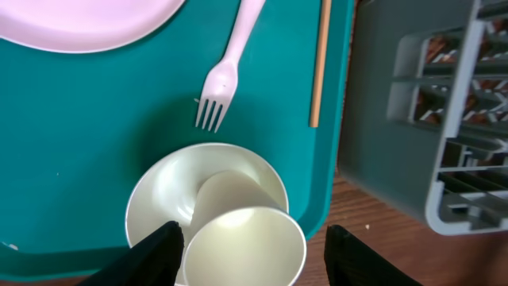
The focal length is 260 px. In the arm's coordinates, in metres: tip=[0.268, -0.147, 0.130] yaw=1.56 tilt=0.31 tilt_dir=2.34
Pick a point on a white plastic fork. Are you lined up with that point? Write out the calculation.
White plastic fork: at (221, 82)
Where the gripper would land: (223, 158)
Offset right in the picture ≈ 0.002 m
Offset up in the picture ≈ 0.054 m
Picture right, in the arm's axes = (cos(yaw), sin(yaw)) = (cos(1.56), sin(1.56)) = (0.011, 1.000)
Picture up, in the arm's axes = (-sin(yaw), cos(yaw)) = (-1.000, 0.011)
Move = offset right × picture right + offset up × picture up = 0.002 × (0.011, 1.000) + 0.054 × (-1.000, 0.011) = (-0.054, 0.003) m
Target = tip + move = (0.268, -0.147) + (-0.054, 0.003) = (0.214, -0.144) m
Distance to move = √((-0.054)² + 0.003²) = 0.054 m
Lined up (within 0.02 m)? 0.054 ≥ 0.02, so no
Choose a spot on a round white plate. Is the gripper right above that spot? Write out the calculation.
Round white plate: at (62, 26)
Where the gripper would land: (223, 158)
Offset right in the picture ≈ -0.104 m
Offset up in the picture ≈ 0.090 m
Picture right, in the arm's axes = (cos(yaw), sin(yaw)) = (cos(1.56), sin(1.56)) = (0.011, 1.000)
Picture up, in the arm's axes = (-sin(yaw), cos(yaw)) = (-1.000, 0.011)
Move = offset right × picture right + offset up × picture up = -0.104 × (0.011, 1.000) + 0.090 × (-1.000, 0.011) = (-0.091, -0.103) m
Target = tip + move = (0.268, -0.147) + (-0.091, -0.103) = (0.177, -0.250) m
Distance to move = √((-0.091)² + (-0.103)²) = 0.137 m
Lined up (within 0.02 m)? 0.137 ≥ 0.02, so no
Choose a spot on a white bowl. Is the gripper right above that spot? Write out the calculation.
White bowl: at (164, 193)
Where the gripper would land: (223, 158)
Offset right in the picture ≈ -0.044 m
Offset up in the picture ≈ -0.029 m
Picture right, in the arm's axes = (cos(yaw), sin(yaw)) = (cos(1.56), sin(1.56)) = (0.011, 1.000)
Picture up, in the arm's axes = (-sin(yaw), cos(yaw)) = (-1.000, 0.011)
Move = offset right × picture right + offset up × picture up = -0.044 × (0.011, 1.000) + (-0.029) × (-1.000, 0.011) = (0.029, -0.044) m
Target = tip + move = (0.268, -0.147) + (0.029, -0.044) = (0.297, -0.191) m
Distance to move = √(0.029² + (-0.044)²) = 0.053 m
Lined up (within 0.02 m)? 0.053 ≥ 0.02, so no
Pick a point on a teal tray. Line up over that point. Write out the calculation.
Teal tray: at (99, 108)
Where the gripper would land: (223, 158)
Offset right in the picture ≈ -0.090 m
Offset up in the picture ≈ 0.034 m
Picture right, in the arm's axes = (cos(yaw), sin(yaw)) = (cos(1.56), sin(1.56)) = (0.011, 1.000)
Picture up, in the arm's axes = (-sin(yaw), cos(yaw)) = (-1.000, 0.011)
Move = offset right × picture right + offset up × picture up = -0.090 × (0.011, 1.000) + 0.034 × (-1.000, 0.011) = (-0.035, -0.090) m
Target = tip + move = (0.268, -0.147) + (-0.035, -0.090) = (0.233, -0.237) m
Distance to move = √((-0.035)² + (-0.090)²) = 0.097 m
Lined up before the move (within 0.02 m)? 0.097 ≥ 0.02, so no
